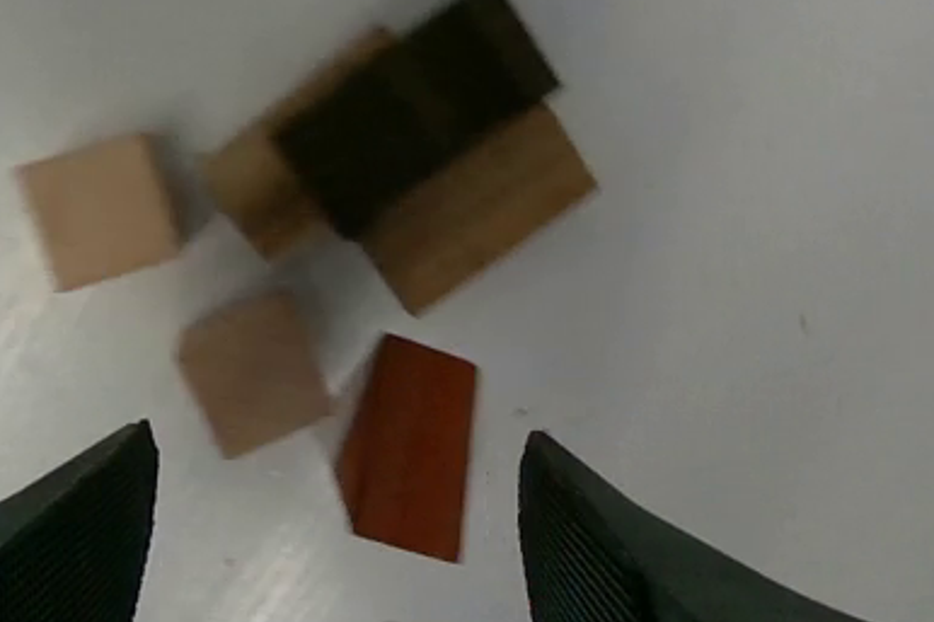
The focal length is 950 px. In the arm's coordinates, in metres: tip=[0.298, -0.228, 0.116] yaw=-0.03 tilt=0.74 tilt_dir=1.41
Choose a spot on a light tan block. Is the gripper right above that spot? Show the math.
Light tan block: pixel (100, 206)
Where the gripper would land: (307, 358)
Offset right in the picture: about -0.047 m
Offset up in the picture: about 0.037 m
Picture right, in the arm's axes = (cos(yaw), sin(yaw)) = (cos(-0.03), sin(-0.03)) = (1.000, -0.030)
Picture up, in the arm's axes = (-sin(yaw), cos(yaw)) = (0.030, 1.000)
Move = offset right * picture right + offset up * picture up = -0.047 * (1.000, -0.030) + 0.037 * (0.030, 1.000) = (-0.046, 0.038) m
Goal = tip + move = (0.298, -0.228) + (-0.046, 0.038) = (0.252, -0.190) m
Distance to move = sqrt((-0.046)^2 + 0.038^2) = 0.060 m
Lined up (within 0.02 m)? 0.060 >= 0.02, so no
